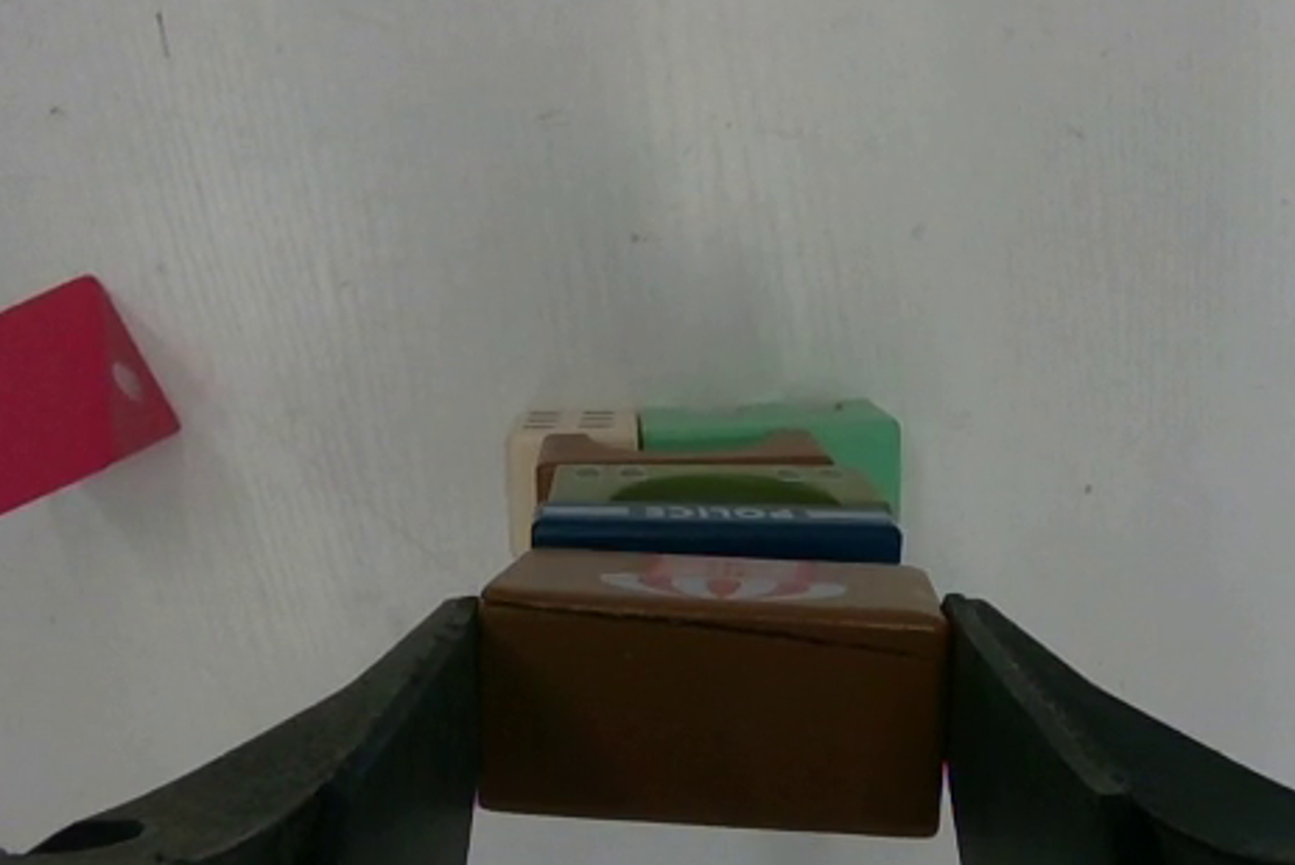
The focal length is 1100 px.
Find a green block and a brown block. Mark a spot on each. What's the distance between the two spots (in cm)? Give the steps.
Green block: pixel (862, 438), depth ≈ 25.1 cm
Brown block: pixel (658, 690), depth ≈ 13.1 cm
Gap across the image ≈ 5.0 cm
Depth gap = 25.1 − 13.1 = 12.0 cm
Total distance = √(gap across the image² + depth gap²) = √(5.0² + 12.0²) = 13.0 cm
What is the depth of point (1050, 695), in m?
0.101
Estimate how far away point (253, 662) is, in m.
0.278
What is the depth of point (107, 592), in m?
0.270
